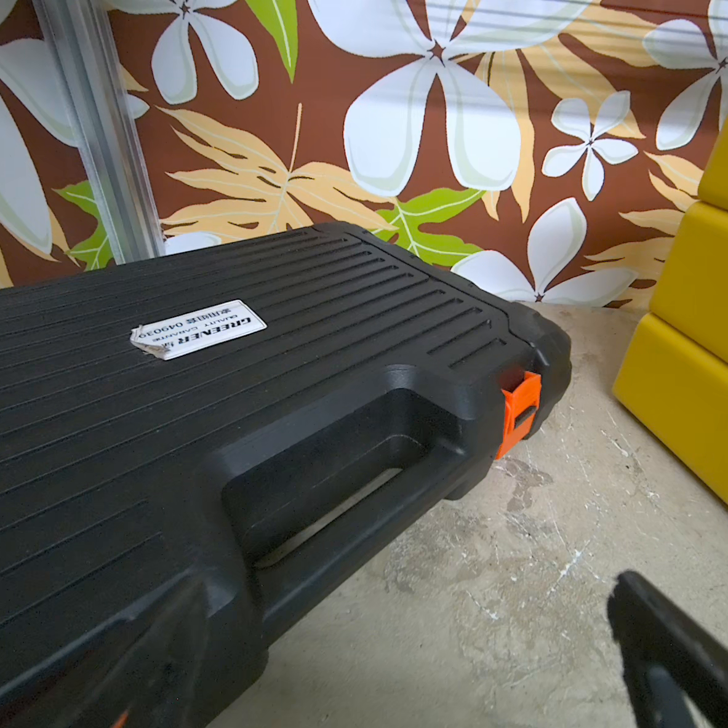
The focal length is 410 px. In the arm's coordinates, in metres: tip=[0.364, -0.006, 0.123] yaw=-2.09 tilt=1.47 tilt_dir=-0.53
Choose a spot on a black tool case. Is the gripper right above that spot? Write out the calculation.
Black tool case: at (148, 447)
Where the gripper would land: (405, 672)
Error right in the picture: about -0.107 m
Error up in the picture: about 0.072 m
Picture right, in the arm's axes = (cos(yaw), sin(yaw)) = (cos(-2.09), sin(-2.09)) = (-0.496, -0.868)
Picture up, in the arm's axes = (-sin(yaw), cos(yaw)) = (0.868, -0.496)
Move = error right * picture right + error up * picture up = -0.107 * (-0.496, -0.868) + 0.072 * (0.868, -0.496) = (0.116, 0.057) m
Target = tip + move = (0.364, -0.006) + (0.116, 0.057) = (0.480, 0.051) m
Length of the move = sqrt(0.116^2 + 0.057^2) = 0.129 m
Lined up (within 0.02 m)? 0.129 >= 0.02, so no
